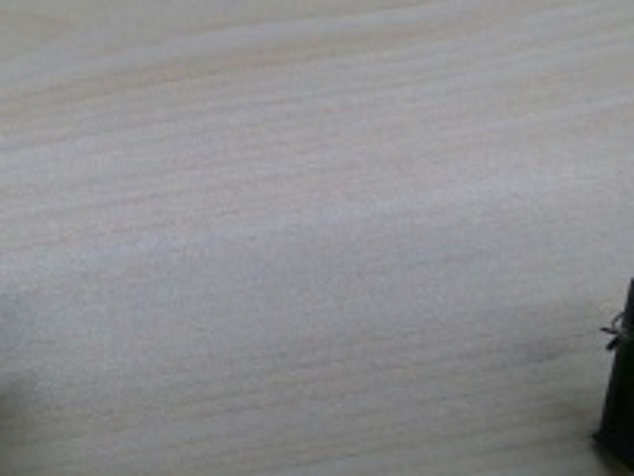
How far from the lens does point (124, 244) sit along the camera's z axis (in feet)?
0.383

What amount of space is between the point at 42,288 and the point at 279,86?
0.191 feet

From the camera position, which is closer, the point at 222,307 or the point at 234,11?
the point at 222,307

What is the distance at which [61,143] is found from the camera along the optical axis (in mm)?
123

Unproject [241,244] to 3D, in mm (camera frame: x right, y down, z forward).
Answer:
(-13, 1, 119)

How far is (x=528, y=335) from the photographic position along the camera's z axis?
0.385 ft

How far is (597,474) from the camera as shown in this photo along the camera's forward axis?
0.355 ft

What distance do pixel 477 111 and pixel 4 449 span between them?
0.102m

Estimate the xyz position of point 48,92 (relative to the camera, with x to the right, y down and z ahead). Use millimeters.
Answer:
(-51, -28, 127)

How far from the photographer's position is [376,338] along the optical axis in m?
0.114

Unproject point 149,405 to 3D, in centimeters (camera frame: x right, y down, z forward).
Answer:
(-2.6, 2.6, 10.5)

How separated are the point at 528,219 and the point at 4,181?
0.094m

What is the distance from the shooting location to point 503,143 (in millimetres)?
132

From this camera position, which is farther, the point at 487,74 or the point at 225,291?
the point at 487,74

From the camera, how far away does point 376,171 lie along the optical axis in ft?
0.414

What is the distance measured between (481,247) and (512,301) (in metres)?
0.011

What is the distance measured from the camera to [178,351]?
109 mm

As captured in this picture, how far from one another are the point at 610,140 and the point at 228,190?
71 millimetres

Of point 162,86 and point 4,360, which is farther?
point 162,86

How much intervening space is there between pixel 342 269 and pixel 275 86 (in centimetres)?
3.9

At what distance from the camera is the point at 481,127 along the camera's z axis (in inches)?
5.25
